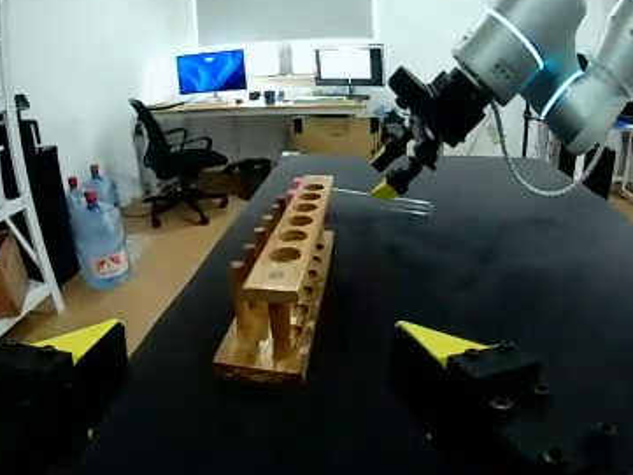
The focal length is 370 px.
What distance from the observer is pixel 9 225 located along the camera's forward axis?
1.223 metres

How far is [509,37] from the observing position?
0.328 metres

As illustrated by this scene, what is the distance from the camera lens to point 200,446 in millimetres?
199

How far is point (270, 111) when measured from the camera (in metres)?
2.310

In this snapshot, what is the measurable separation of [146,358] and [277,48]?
9.413 ft

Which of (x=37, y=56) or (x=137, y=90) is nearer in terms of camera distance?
(x=37, y=56)

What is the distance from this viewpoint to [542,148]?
2.515m

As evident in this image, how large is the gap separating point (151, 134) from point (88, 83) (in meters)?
0.630

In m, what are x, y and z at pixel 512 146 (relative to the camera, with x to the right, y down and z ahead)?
(1.739, -0.722, 2.829)

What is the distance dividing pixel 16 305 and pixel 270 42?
2.556 meters

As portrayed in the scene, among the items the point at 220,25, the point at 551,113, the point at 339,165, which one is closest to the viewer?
the point at 551,113

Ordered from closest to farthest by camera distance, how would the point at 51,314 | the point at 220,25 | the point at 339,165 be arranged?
the point at 339,165 → the point at 51,314 → the point at 220,25

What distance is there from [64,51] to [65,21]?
7.95 inches

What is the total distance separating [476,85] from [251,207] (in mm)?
382

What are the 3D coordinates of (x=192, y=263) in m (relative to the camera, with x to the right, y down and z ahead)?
(-0.658, 0.150, 1.894)

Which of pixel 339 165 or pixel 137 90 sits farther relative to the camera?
pixel 137 90

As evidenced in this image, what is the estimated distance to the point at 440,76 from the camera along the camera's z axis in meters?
0.418

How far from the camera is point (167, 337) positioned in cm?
29.3

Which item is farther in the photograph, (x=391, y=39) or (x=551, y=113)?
(x=391, y=39)

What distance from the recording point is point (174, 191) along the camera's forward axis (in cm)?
250.0

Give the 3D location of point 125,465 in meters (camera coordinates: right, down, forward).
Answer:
(-0.108, 0.146, 0.174)

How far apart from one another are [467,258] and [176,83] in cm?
322.9

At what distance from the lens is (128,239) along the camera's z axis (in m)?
2.112
